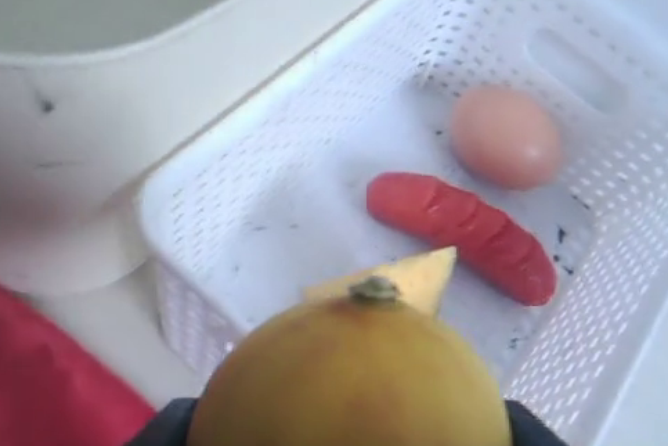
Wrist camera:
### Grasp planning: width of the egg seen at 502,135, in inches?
~2.0 in

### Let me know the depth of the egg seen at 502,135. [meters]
~0.314 m

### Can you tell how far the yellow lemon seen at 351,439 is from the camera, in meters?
~0.086 m

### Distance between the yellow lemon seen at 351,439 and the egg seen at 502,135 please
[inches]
~9.9 in

